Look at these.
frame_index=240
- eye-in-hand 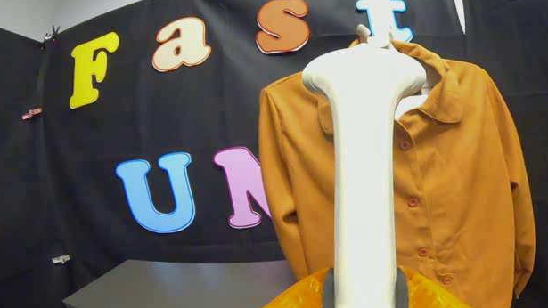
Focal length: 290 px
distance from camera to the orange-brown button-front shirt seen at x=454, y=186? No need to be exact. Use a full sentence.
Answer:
The estimated depth of the orange-brown button-front shirt seen at x=454, y=186 from the camera is 38 cm.
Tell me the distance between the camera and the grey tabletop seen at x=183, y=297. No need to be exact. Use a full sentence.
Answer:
From where the picture was taken, the grey tabletop seen at x=183, y=297 is about 49 cm away.
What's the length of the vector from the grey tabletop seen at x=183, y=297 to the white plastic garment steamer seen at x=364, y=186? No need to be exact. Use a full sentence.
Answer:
Measured in 3D, the distance from the grey tabletop seen at x=183, y=297 to the white plastic garment steamer seen at x=364, y=186 is 53 cm.
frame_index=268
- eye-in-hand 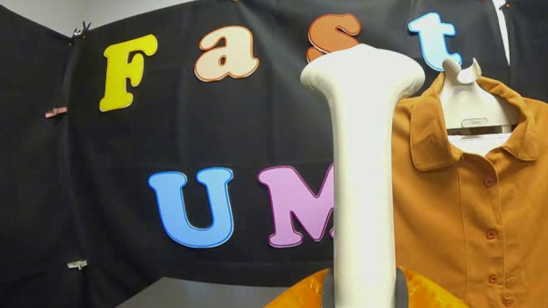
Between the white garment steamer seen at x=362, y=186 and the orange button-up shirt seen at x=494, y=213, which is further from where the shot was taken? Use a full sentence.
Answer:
Of the orange button-up shirt seen at x=494, y=213 and the white garment steamer seen at x=362, y=186, the one sitting further away is the orange button-up shirt.
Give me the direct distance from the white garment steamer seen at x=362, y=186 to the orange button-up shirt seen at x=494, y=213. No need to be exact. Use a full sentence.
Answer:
The orange button-up shirt seen at x=494, y=213 lies at a distance from the white garment steamer seen at x=362, y=186 of about 36 cm.
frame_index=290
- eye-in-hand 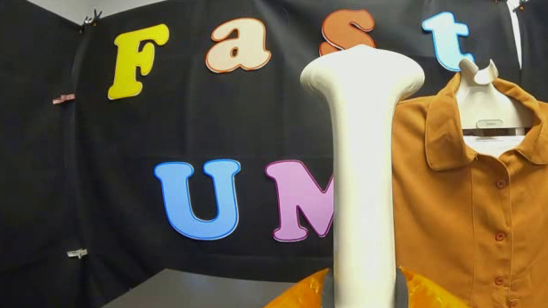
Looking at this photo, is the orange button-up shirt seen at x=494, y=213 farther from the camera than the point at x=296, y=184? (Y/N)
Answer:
N
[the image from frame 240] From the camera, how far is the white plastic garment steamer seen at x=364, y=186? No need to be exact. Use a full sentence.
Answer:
The camera sees the white plastic garment steamer seen at x=364, y=186 at a depth of 13 cm.
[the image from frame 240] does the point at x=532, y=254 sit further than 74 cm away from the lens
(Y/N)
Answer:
N
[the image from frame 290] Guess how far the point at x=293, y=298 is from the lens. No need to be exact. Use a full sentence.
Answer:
From where the picture was taken, the point at x=293, y=298 is about 11 cm away.
